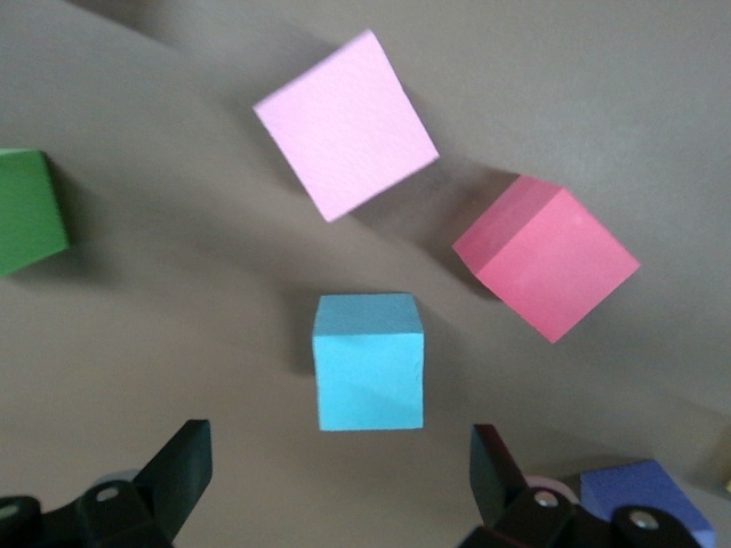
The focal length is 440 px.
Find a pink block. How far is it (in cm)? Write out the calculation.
Location: (346, 128)
Endpoints: (312, 69), (387, 186)
Size in the image = √((387 - 312)² + (186 - 69)²) = 139 px
Actual size ≈ 5.8 cm
Depth = focal length · actual size / size in the image = 440 · 5.8 / 139 = 18.4 cm
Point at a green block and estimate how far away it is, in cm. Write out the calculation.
Location: (31, 225)
Endpoints: (34, 150), (34, 262)
Size in the image = 262 - 150 = 112 px
Actual size ≈ 6.4 cm
Depth = focal length · actual size / size in the image = 440 · 6.4 / 112 = 25.1 cm
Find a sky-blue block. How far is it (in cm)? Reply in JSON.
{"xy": [367, 336], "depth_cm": 22.9}
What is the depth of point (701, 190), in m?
0.27
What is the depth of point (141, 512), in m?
0.10
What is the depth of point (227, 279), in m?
0.28
